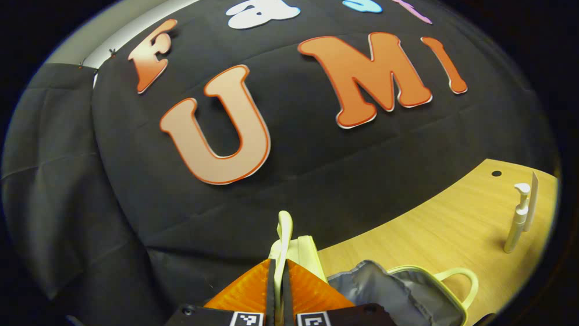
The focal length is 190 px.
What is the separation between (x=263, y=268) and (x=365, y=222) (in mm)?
513

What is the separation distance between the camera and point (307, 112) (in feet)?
1.520

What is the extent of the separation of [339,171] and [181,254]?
618 millimetres

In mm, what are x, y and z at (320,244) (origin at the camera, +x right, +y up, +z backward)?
(110, -308, -557)

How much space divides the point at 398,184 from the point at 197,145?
2.024ft

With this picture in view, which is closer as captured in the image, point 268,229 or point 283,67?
point 283,67

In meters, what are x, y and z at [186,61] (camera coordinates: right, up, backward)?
(-0.318, 0.386, -0.441)

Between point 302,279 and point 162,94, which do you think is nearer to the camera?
point 302,279

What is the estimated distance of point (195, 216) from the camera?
50.6 cm

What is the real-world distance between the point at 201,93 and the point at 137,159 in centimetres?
32.9

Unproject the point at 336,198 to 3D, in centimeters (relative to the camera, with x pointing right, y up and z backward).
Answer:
(13.8, -11.5, -51.2)

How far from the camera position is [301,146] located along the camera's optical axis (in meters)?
0.482

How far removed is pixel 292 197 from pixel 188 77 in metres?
0.529

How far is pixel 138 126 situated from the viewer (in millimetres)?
469

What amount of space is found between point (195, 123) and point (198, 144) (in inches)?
2.72

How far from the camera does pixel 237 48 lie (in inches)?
16.99

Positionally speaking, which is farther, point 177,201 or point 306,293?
point 177,201

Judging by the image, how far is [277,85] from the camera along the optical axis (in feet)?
1.477

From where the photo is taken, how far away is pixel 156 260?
451mm

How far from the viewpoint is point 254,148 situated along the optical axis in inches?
18.78

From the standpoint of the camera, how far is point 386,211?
0.522m
